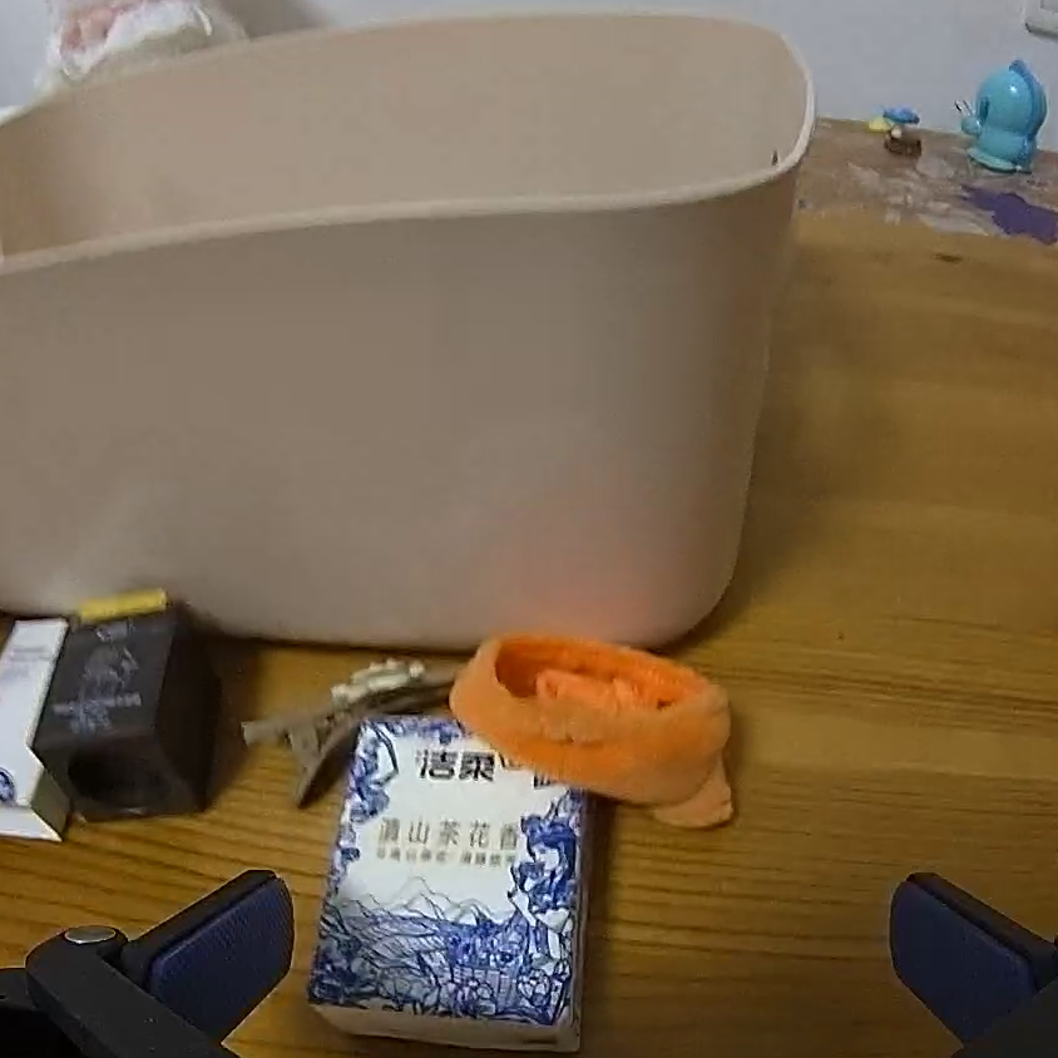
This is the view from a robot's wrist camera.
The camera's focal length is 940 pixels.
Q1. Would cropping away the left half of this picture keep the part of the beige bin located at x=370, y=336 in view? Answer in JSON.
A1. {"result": "no"}

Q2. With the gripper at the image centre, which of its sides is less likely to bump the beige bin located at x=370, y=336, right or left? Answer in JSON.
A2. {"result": "right"}

